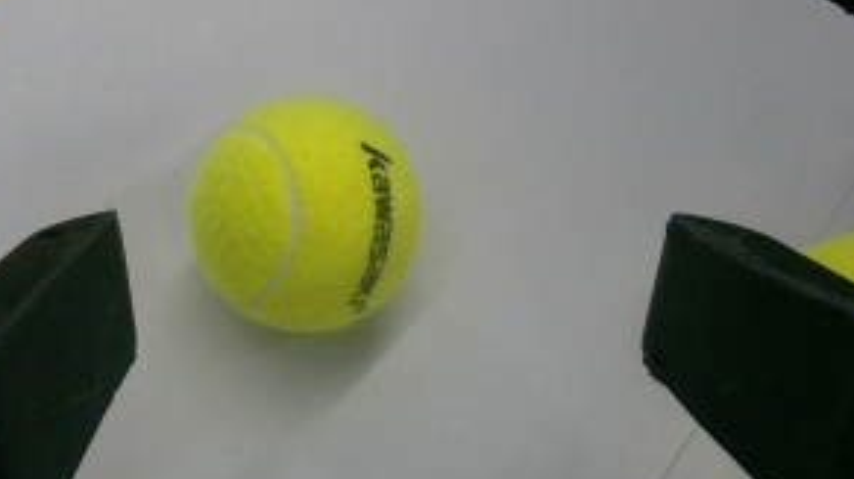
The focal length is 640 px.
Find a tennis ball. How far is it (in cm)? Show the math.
Pixel: (303, 192)
Opposite edges: (303, 98), (303, 330)
Span in the image = 330 - 98 = 232 px
Physical span ≈ 6.2 cm
Distance from the camera = focal length × physical span / span in the image = 640 × 6.2 / 232 = 17.1 cm
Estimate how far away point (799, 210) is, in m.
0.27
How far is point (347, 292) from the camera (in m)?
0.17
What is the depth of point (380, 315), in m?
0.21
